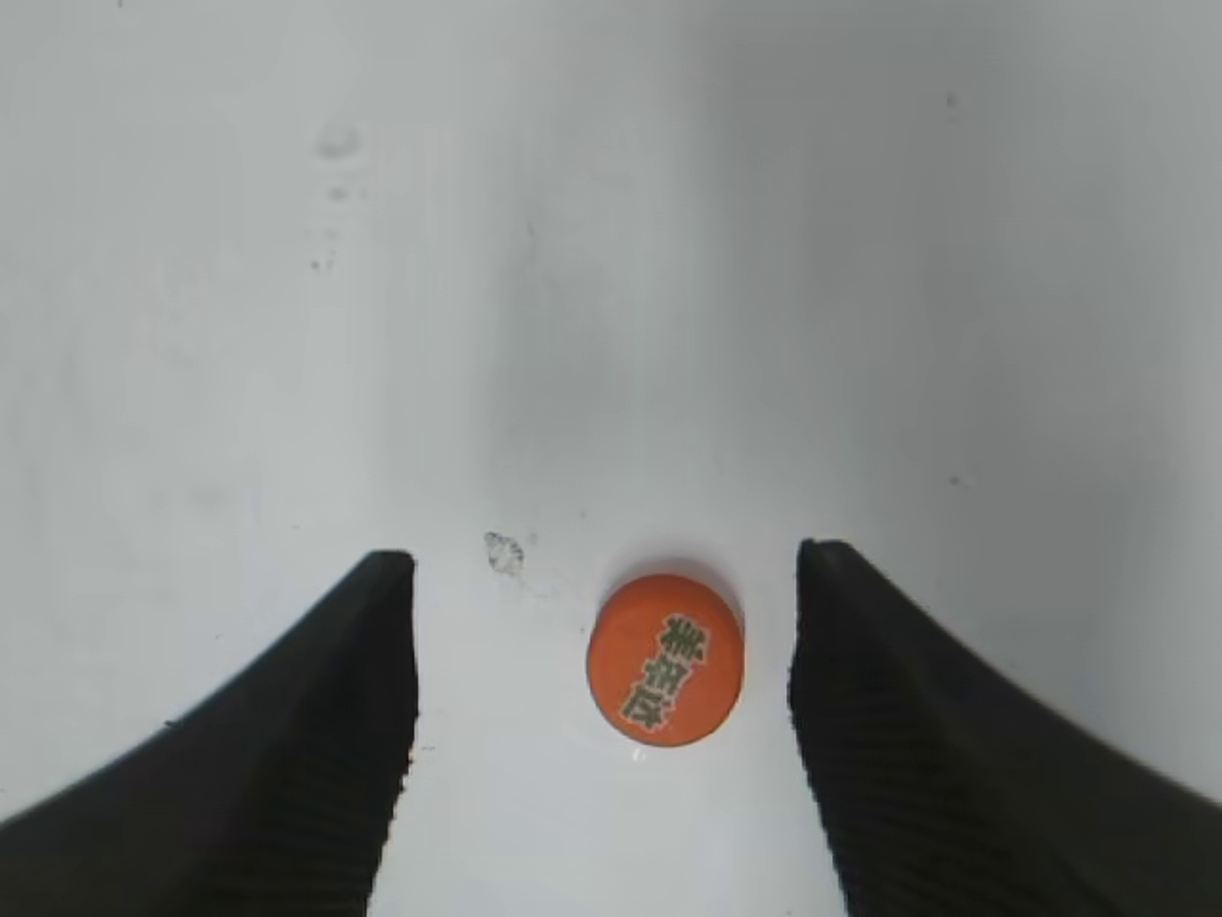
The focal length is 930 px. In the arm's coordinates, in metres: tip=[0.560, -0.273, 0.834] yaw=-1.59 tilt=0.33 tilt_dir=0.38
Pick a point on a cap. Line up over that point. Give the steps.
Cap: at (667, 660)
Going straight down, the gripper lands at: (640, 524)
Gap right in the image ≈ 0.006 m
Gap up in the image ≈ -0.021 m
Image right, in the arm's axes = (cos(yaw), sin(yaw)) = (cos(-1.59), sin(-1.59)) = (-0.019, -1.000)
Image up, in the arm's axes = (-sin(yaw), cos(yaw)) = (1.000, -0.019)
Move = gap right × image right + gap up × image up = 0.006 × (-0.019, -1.000) + (-0.021) × (1.000, -0.019) = (-0.021, -0.006) m
Goal = tip + move = (0.560, -0.273) + (-0.021, -0.006) = (0.539, -0.279) m
Length of the move = √((-0.021)² + (-0.006)²) = 0.022 m
Lined up to begin with (within 0.02 m)? 0.022 ≥ 0.02, so no
